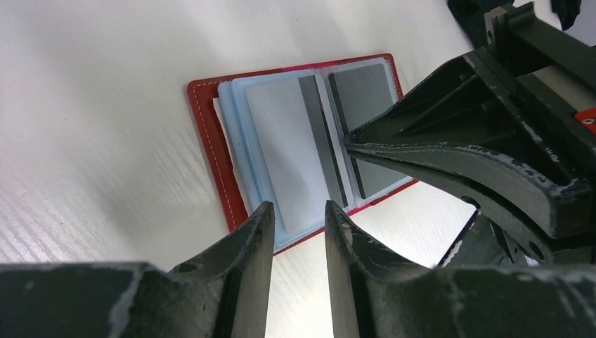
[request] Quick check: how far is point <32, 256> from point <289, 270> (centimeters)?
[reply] approx. 12 centimetres
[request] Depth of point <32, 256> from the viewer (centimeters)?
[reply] approx. 12 centimetres
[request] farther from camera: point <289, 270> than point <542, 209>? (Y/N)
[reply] Y
